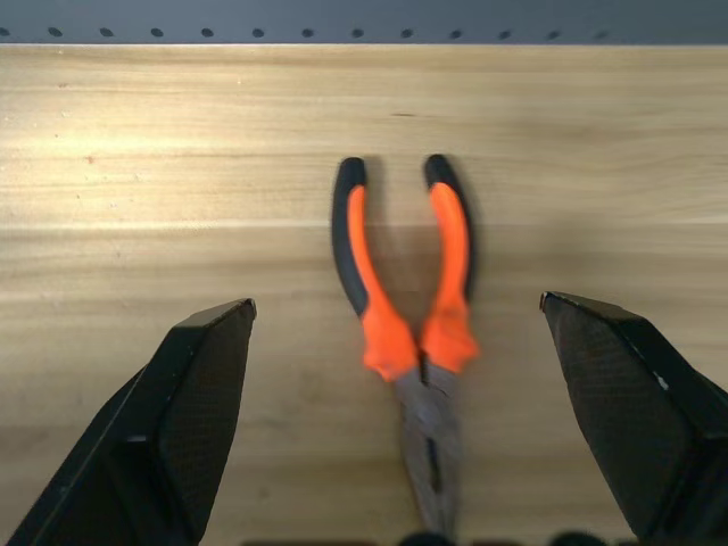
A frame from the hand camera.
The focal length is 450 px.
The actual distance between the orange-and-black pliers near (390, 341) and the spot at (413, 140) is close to 0.10 m.
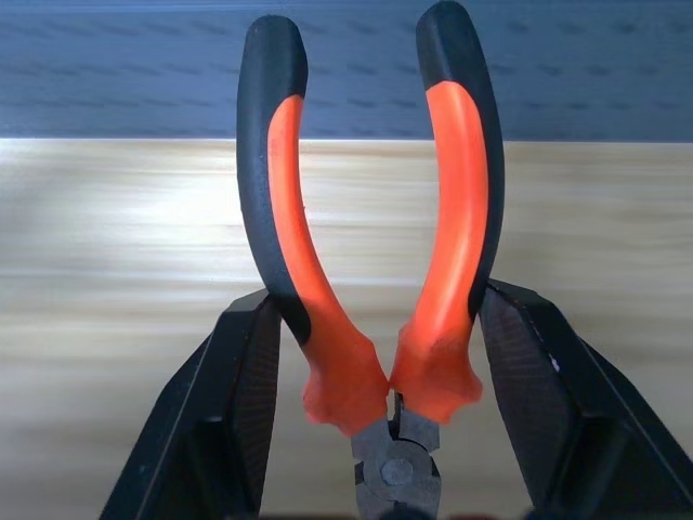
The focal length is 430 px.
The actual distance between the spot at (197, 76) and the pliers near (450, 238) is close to 0.20 m.
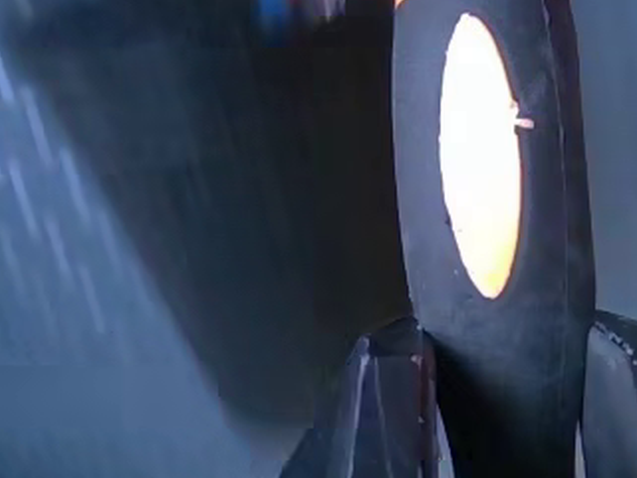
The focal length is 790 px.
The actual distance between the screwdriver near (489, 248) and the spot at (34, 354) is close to 0.33 m.
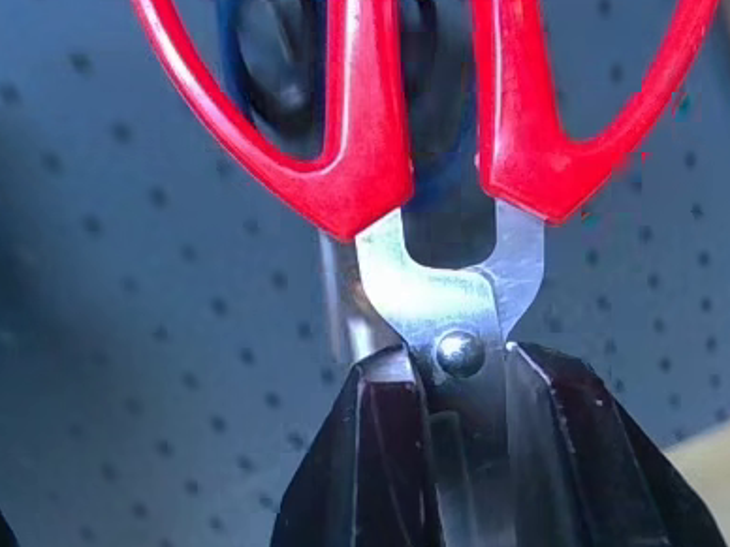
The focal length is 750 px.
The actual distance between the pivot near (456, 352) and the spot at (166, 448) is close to 0.24 m.
